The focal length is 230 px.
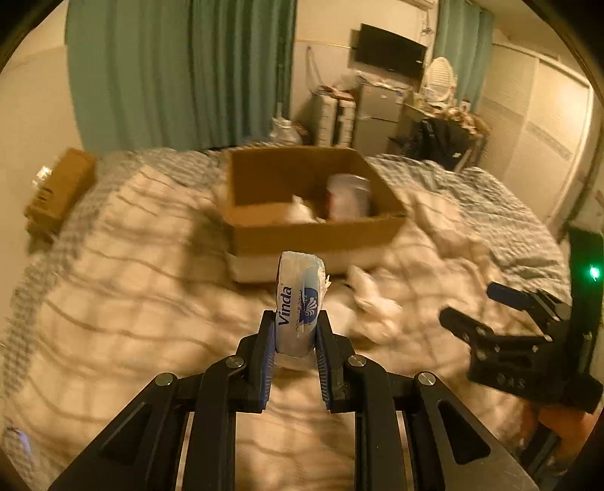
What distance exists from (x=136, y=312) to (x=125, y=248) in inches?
4.09

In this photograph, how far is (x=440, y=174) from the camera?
0.540 metres

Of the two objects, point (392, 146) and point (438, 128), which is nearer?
point (438, 128)

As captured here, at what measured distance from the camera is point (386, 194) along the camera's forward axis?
300mm

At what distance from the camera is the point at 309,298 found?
0.102m

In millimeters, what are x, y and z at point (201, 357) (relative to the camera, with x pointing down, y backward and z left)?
(92, -190, 85)

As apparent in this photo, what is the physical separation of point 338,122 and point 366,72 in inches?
28.91

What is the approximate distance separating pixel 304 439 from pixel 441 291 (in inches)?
10.32

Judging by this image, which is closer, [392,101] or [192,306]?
[192,306]

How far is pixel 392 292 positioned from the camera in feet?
1.011

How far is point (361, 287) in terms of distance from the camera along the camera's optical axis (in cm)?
25.8

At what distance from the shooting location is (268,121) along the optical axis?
6.552 ft

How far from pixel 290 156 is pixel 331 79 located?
2.034m

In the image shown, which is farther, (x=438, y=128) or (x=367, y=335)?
(x=438, y=128)

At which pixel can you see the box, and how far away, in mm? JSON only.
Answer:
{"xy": [313, 227], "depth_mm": 232}

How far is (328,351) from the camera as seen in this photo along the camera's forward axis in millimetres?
82

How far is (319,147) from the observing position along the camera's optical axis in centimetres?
35.7

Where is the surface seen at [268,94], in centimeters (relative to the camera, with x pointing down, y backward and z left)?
(-156.1, -180.2, 23.4)

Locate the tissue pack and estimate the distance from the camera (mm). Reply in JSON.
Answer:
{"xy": [298, 302], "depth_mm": 103}
